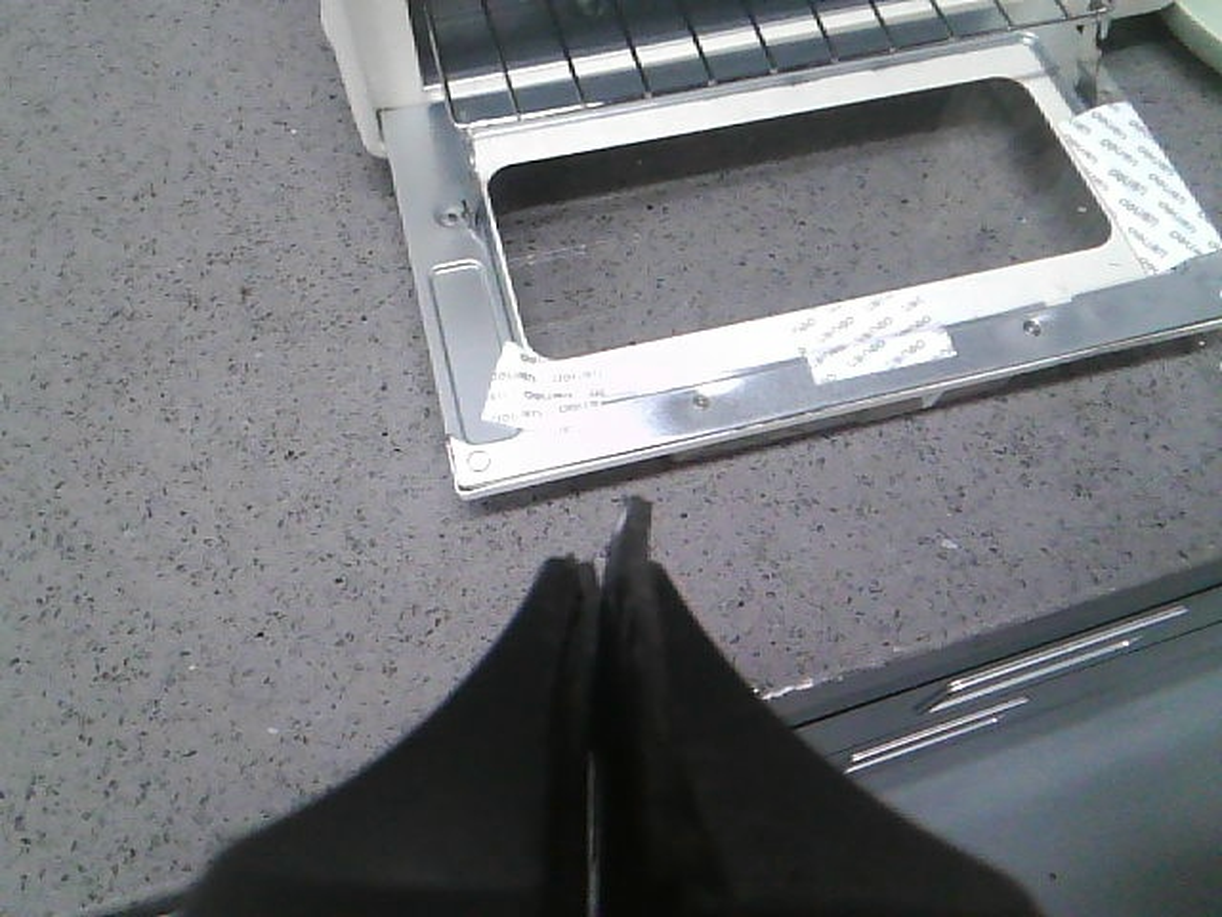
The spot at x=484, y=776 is 225 mm above the countertop.
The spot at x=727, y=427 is 33 mm above the countertop.
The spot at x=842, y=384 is 34 mm above the countertop.
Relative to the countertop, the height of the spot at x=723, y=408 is 34 mm.
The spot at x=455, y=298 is 38 mm above the countertop.
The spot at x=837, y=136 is 0 mm above the countertop.
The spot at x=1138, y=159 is 39 mm above the countertop.
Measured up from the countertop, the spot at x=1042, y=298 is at 34 mm.
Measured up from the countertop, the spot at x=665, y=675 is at 209 mm.
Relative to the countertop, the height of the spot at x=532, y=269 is 0 mm.
